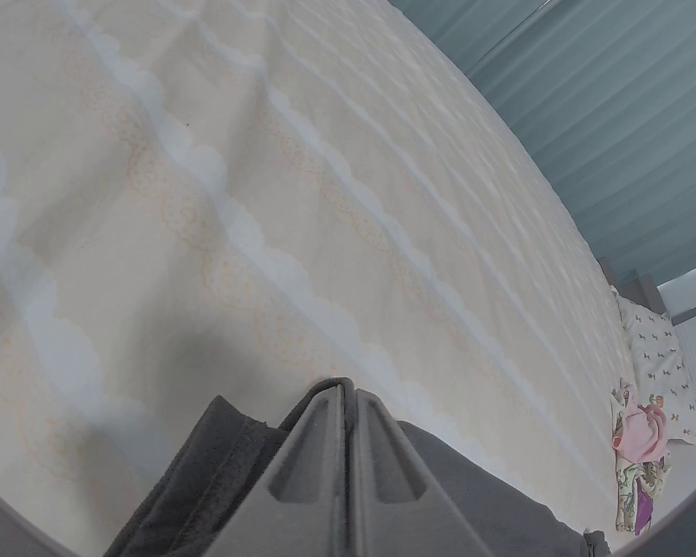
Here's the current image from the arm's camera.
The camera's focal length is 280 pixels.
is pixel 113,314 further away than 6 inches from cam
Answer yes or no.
No.
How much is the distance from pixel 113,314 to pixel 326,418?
2.9 inches.
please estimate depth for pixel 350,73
8.9 inches.
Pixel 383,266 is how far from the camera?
5.8 inches.
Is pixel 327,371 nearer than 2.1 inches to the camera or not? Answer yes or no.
No.
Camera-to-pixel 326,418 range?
3.1 inches.
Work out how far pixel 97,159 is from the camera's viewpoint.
3.0 inches.
